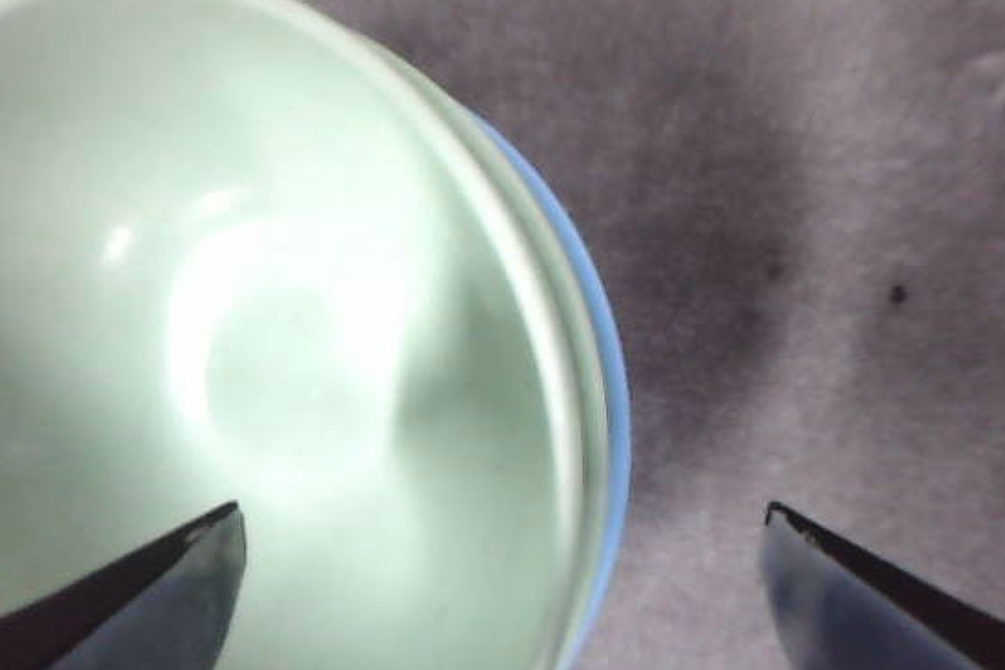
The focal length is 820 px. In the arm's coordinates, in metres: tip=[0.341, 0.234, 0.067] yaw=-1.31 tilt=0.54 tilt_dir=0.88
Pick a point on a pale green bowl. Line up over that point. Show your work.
Pale green bowl: pixel (230, 263)
Where the gripper would land: (538, 511)
Gap right in the picture ≈ -0.075 m
Gap up in the picture ≈ 0.051 m
Picture right, in the arm's axes = (cos(yaw), sin(yaw)) = (cos(-1.31), sin(-1.31)) = (0.258, -0.966)
Picture up, in the arm's axes = (-sin(yaw), cos(yaw)) = (0.966, 0.258)
Move = gap right * picture right + gap up * picture up = -0.075 * (0.258, -0.966) + 0.051 * (0.966, 0.258) = (0.030, 0.086) m
Goal = tip + move = (0.341, 0.234) + (0.030, 0.086) = (0.371, 0.320) m
Length of the move = sqrt(0.030^2 + 0.086^2) = 0.091 m
Lined up already (within 0.02 m)? 0.091 >= 0.02, so no
